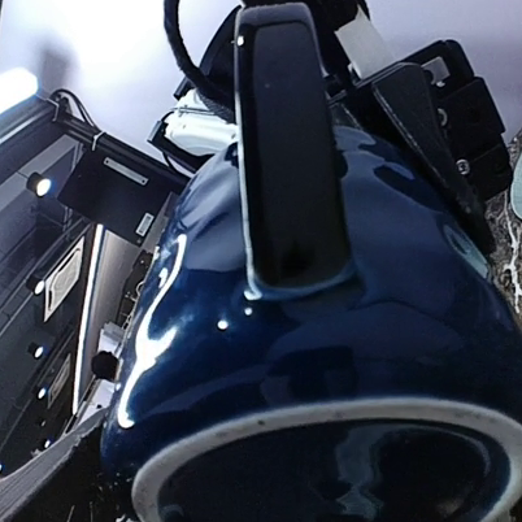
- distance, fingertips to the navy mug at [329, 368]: 5 centimetres
